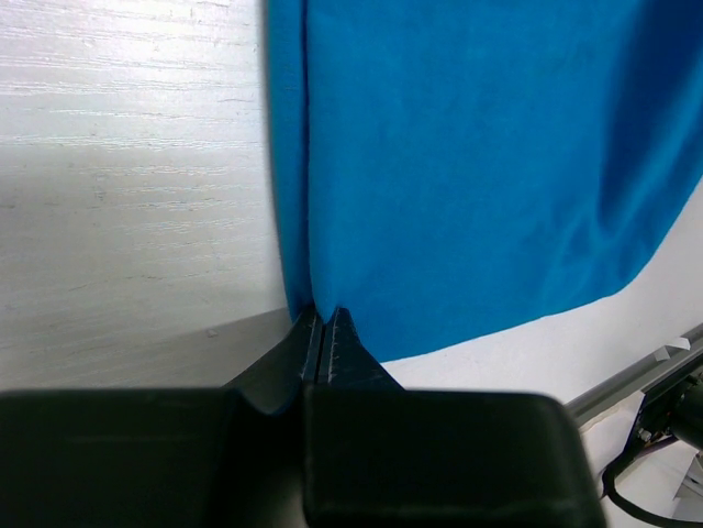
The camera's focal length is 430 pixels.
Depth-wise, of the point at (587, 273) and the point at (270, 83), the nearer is the point at (270, 83).
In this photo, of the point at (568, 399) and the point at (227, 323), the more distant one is the point at (568, 399).
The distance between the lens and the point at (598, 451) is 37.3 cm.
